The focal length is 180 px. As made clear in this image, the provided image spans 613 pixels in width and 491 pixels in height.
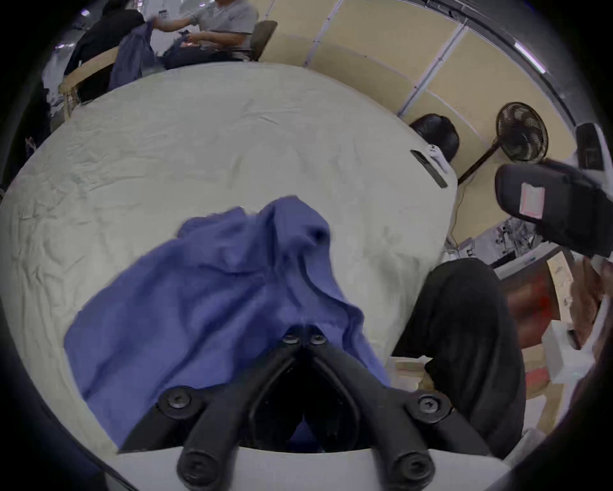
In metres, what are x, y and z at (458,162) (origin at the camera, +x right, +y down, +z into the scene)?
(0.950, -0.525, 0.798)

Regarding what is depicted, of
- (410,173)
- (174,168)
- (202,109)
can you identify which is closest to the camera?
(174,168)

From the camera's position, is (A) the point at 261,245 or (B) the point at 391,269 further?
(B) the point at 391,269

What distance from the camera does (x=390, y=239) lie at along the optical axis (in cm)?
24.0

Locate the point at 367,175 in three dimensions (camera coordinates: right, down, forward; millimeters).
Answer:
(109, -127, 298)

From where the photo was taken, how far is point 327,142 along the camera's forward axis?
0.308 m

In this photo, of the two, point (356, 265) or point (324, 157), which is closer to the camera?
point (356, 265)

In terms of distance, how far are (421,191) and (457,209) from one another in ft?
3.258

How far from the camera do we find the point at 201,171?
0.193 metres

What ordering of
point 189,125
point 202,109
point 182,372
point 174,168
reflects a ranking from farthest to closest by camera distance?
point 202,109, point 189,125, point 174,168, point 182,372

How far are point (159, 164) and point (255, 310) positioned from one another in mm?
232

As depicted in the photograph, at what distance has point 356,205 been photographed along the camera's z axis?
0.248 metres

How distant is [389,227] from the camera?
25.2 cm

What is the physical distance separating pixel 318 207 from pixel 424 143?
816 millimetres

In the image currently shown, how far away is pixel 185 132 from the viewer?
0.709ft

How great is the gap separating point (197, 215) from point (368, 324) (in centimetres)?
21.2

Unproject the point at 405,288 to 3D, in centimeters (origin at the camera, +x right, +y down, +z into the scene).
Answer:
(12.8, 5.5, 21.1)

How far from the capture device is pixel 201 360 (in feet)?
0.341

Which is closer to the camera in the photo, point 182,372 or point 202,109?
point 182,372

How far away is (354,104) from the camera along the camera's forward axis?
53.0 cm

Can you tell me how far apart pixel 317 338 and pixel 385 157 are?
0.421 metres

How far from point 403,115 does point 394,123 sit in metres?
0.530

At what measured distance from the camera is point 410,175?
37.3 cm
